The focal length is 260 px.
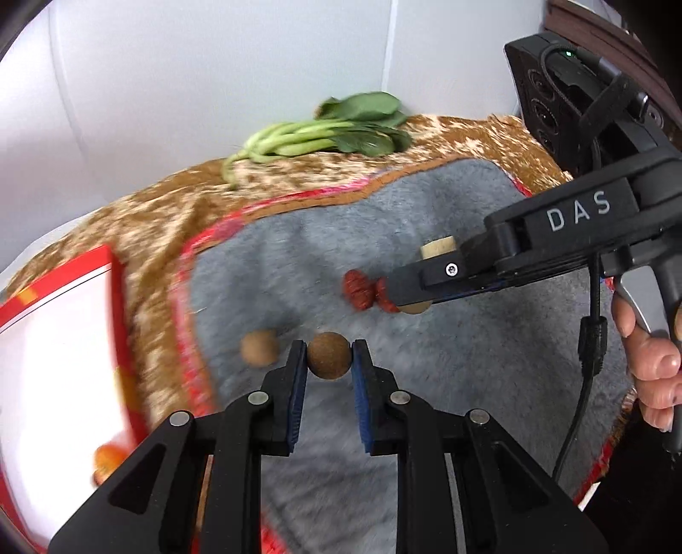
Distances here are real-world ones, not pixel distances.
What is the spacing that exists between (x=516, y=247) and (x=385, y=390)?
0.065m

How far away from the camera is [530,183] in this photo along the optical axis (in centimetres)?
28.6

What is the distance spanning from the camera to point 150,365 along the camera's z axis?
5.76 inches

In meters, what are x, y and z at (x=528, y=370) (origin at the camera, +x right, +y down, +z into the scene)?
(0.145, 0.065, 0.141)

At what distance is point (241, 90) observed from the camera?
0.226 metres

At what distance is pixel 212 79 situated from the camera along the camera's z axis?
19.9 cm

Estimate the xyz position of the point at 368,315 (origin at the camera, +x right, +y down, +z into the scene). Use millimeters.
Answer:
(28, 25, 181)

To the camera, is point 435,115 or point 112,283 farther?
point 435,115

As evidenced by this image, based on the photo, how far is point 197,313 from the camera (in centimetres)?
15.9

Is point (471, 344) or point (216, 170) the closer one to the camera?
point (471, 344)

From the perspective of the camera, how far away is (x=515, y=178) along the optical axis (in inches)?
10.84

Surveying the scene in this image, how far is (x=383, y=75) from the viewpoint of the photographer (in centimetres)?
27.1

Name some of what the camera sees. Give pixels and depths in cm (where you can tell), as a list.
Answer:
- red-rimmed white box (56, 362)
- grey mat (426, 384): 15.2 cm
- round brown fruit (329, 355): 10.9 cm
- brown patterned cloth (162, 213): 21.9 cm

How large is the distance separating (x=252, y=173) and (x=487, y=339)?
0.267 m

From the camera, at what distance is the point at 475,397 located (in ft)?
0.456

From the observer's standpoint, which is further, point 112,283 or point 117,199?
point 117,199

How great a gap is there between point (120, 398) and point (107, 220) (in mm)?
211

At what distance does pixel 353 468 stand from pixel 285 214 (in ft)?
0.617
